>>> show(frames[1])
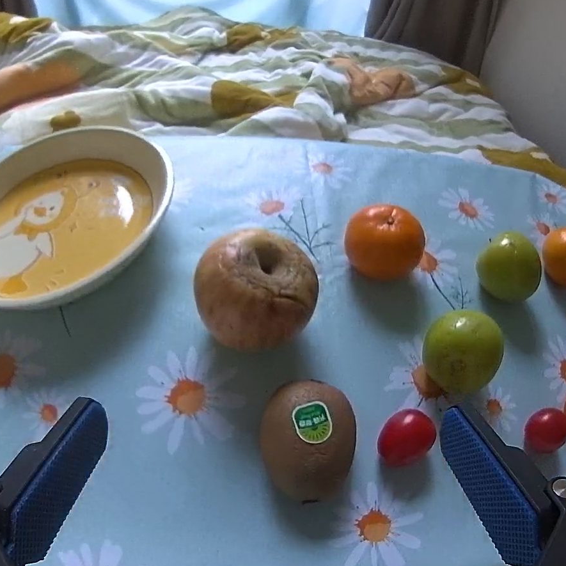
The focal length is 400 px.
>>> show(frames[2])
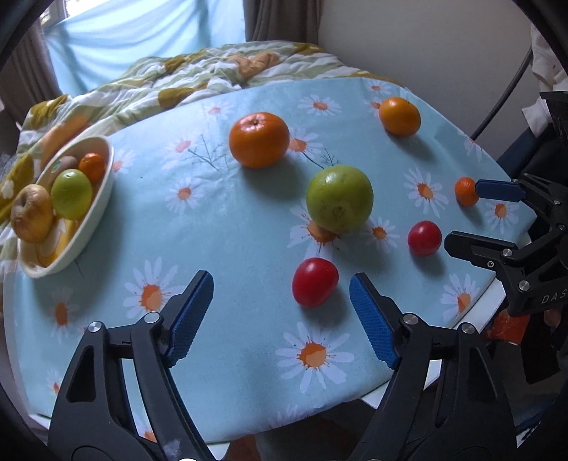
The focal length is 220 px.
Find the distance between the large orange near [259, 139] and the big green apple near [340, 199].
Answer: 8.6cm
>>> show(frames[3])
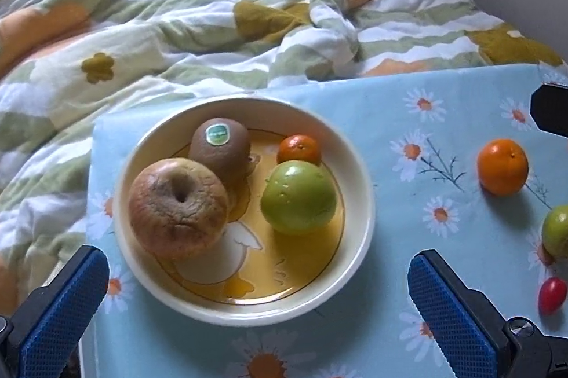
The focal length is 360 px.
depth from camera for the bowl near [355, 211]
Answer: 27.0cm
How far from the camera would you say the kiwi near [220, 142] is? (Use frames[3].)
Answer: 28.0cm
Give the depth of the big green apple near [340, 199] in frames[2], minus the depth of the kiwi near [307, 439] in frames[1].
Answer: -3.3cm
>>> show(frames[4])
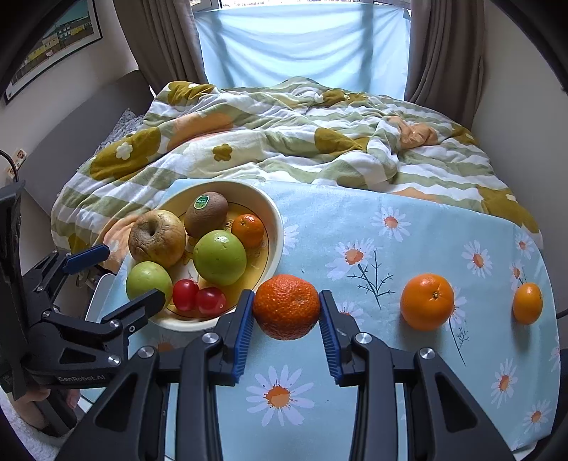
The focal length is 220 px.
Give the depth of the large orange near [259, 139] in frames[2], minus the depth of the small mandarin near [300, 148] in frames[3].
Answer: -10.6cm
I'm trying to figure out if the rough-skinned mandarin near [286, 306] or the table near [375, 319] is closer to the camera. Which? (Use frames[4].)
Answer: The rough-skinned mandarin
